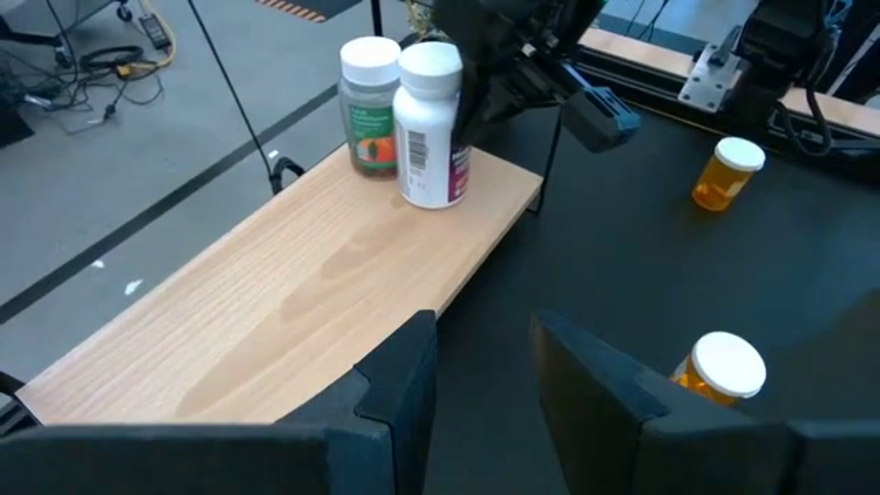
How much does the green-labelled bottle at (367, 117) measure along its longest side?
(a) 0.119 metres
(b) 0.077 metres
a
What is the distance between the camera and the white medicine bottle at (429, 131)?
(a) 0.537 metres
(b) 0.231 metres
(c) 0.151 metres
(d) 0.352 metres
d
